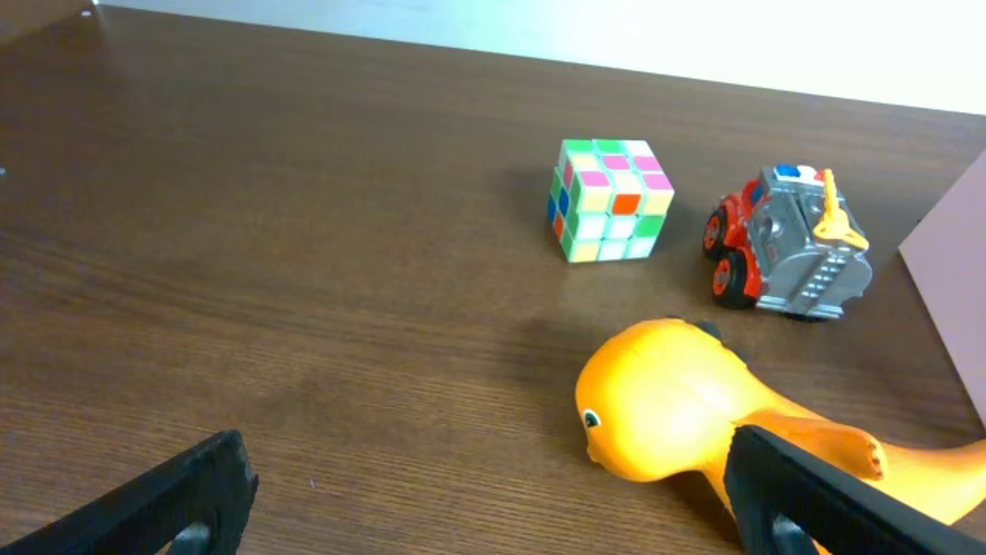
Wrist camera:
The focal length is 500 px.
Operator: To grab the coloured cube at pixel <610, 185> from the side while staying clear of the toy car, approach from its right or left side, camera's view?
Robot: left
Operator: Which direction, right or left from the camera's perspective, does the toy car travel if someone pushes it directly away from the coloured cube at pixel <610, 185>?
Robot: right
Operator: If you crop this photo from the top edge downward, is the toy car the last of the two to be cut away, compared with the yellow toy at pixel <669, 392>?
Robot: no
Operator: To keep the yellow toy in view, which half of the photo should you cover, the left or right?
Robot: left
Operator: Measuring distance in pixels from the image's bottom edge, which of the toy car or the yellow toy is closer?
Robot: the yellow toy
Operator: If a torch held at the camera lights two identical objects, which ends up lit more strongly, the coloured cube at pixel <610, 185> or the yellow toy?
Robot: the yellow toy
